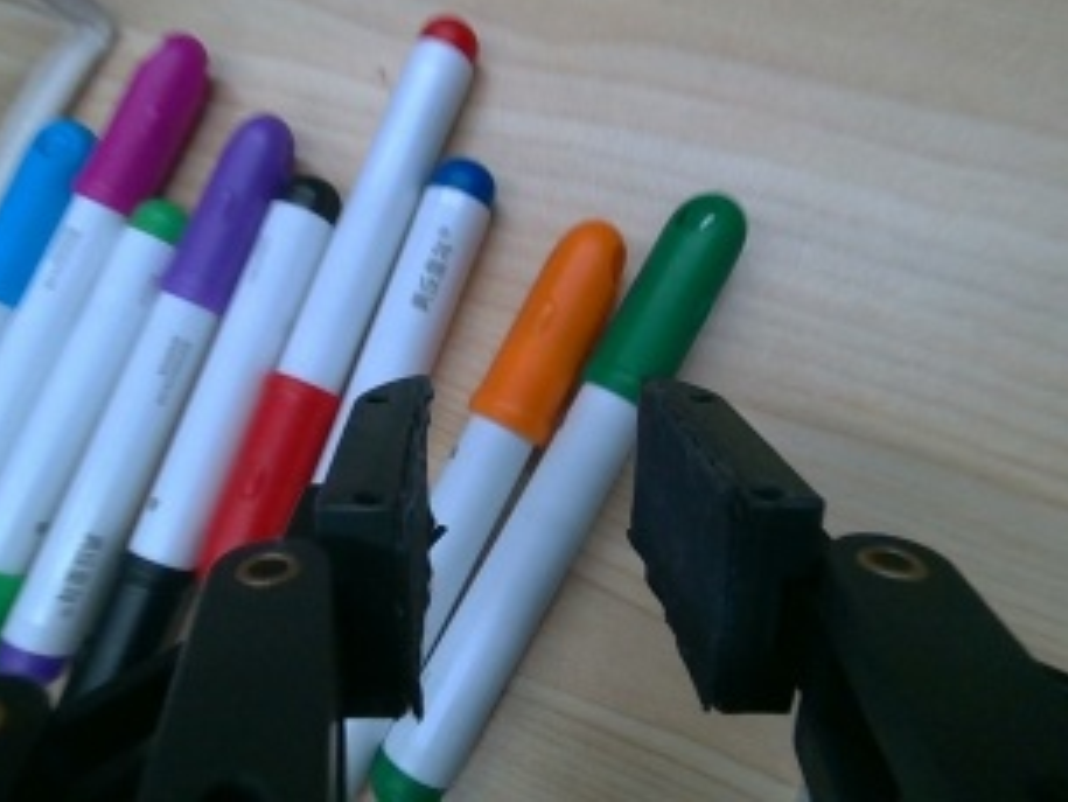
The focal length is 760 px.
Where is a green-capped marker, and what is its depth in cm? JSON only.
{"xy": [656, 320], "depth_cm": 14.9}
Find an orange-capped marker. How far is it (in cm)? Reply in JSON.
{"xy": [516, 401], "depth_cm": 15.1}
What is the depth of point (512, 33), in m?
0.18
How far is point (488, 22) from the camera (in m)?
0.19
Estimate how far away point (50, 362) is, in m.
0.17
